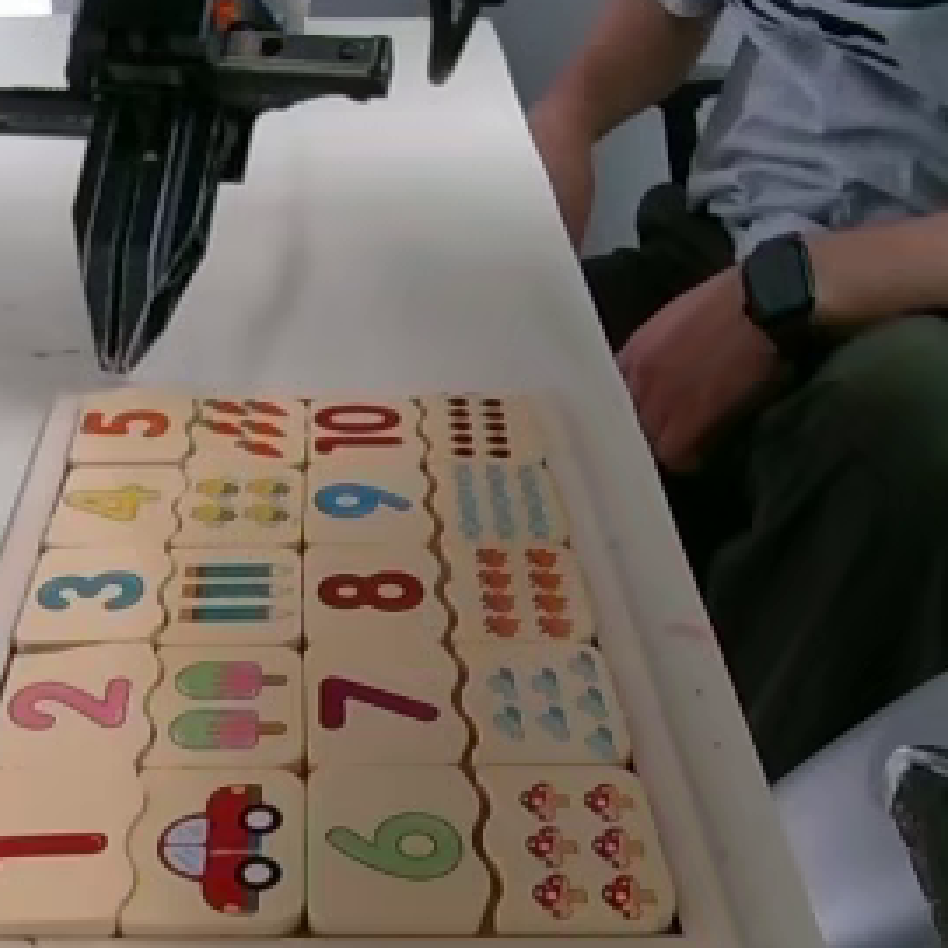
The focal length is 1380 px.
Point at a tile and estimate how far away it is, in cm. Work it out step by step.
Location: (215, 851)
Edges: (131, 853), (306, 853)
Size in the image = 306 - 131 = 175 px
Real size ~ 2.8 cm
Distance from the camera = focal length * real size / size in the image = 1380 * 2.8 / 175 = 22.1 cm
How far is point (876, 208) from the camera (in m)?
0.898
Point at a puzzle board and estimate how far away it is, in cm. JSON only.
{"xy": [309, 729], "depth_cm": 24.3}
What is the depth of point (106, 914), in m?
0.208
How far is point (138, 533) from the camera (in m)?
0.299
